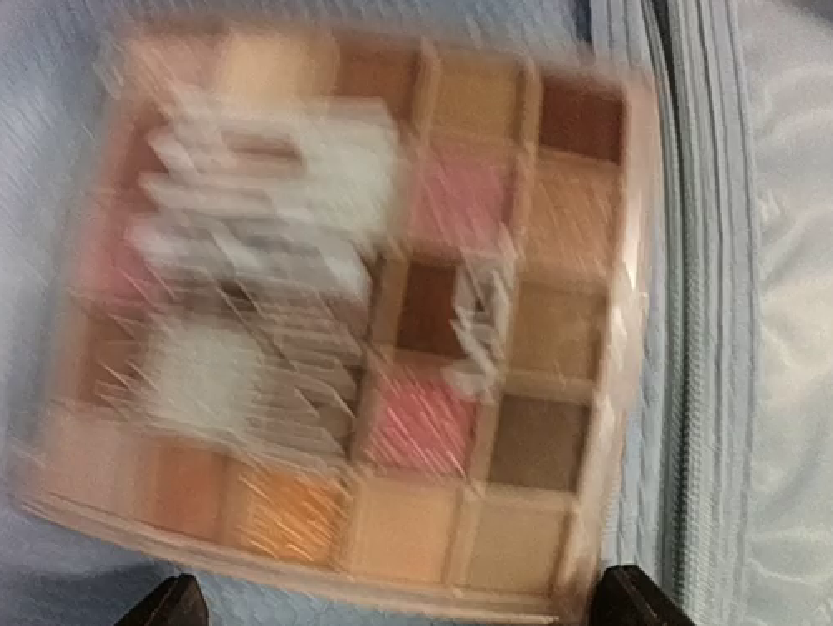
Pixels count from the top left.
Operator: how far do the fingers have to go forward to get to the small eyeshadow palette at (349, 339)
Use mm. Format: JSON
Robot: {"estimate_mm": 16}
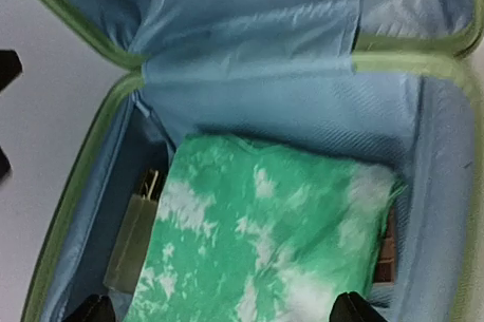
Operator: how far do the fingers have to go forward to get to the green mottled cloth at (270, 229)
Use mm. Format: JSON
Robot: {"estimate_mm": 176}
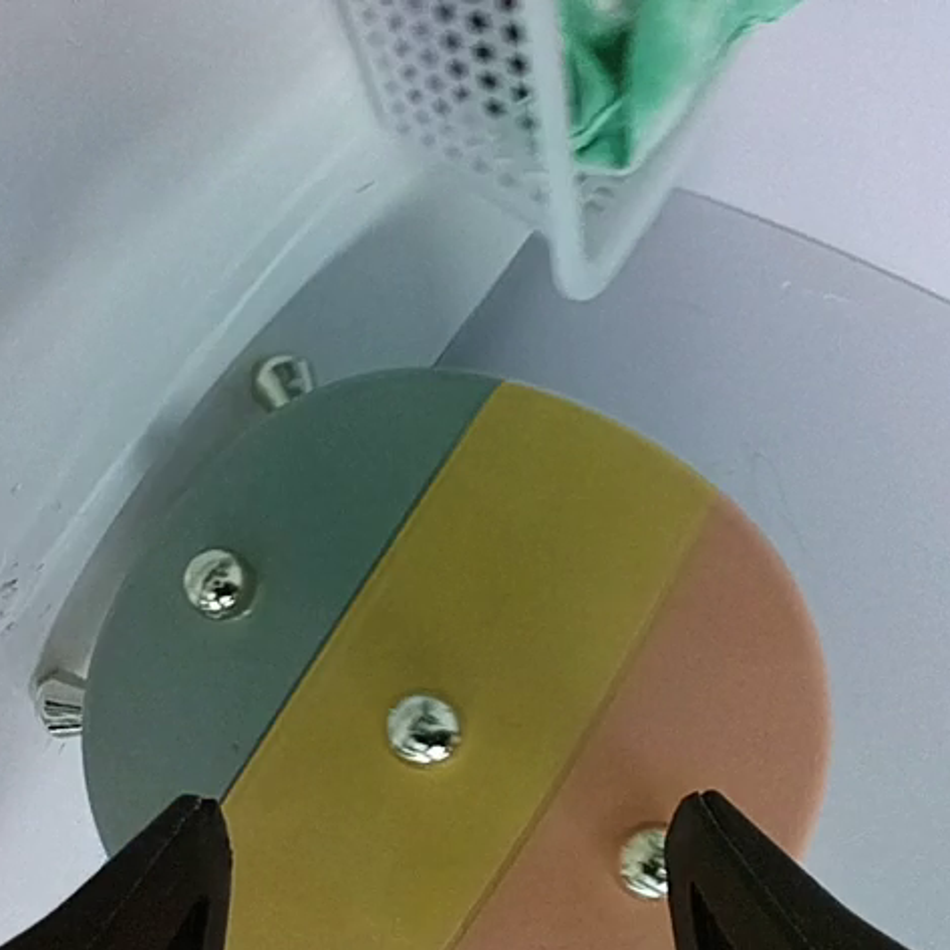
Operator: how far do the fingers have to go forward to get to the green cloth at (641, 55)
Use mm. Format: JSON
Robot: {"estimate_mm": 123}
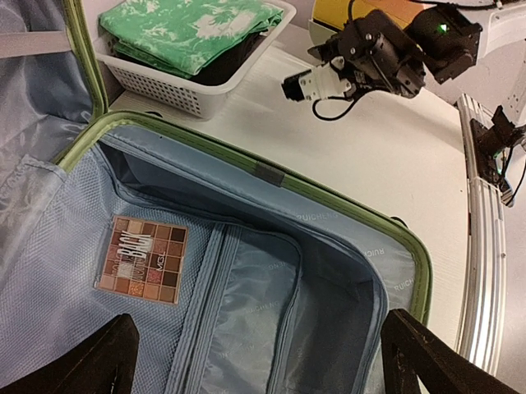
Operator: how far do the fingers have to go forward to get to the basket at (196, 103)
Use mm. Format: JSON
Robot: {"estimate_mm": 358}
